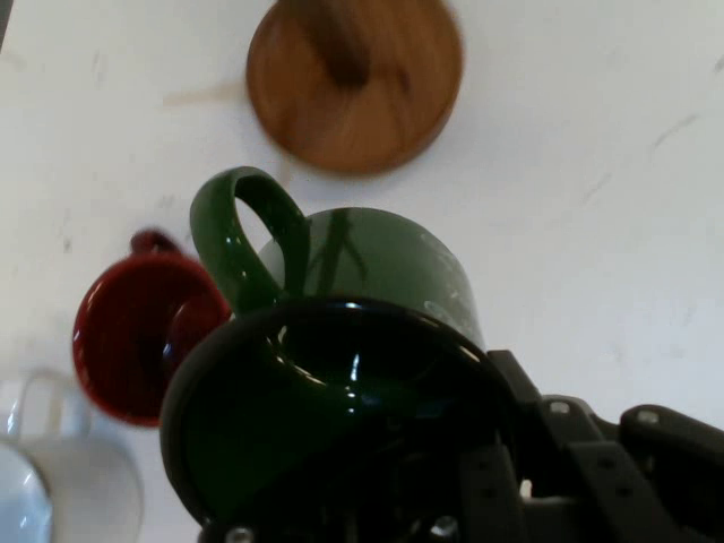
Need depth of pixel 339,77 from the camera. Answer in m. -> 0.456 m from the camera.
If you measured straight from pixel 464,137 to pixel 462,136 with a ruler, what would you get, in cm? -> Just about 0.2 cm.
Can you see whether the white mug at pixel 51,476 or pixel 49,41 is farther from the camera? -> Pixel 49,41 lies farther out.
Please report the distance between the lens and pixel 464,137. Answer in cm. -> 45.3 cm, roughly.
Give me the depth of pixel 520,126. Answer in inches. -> Approximately 17.5 in.
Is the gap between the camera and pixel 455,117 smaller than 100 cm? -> Yes
